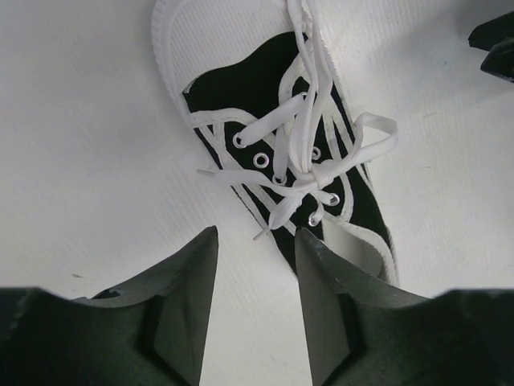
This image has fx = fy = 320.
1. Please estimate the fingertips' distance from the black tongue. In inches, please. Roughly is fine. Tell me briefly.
About 3 inches.
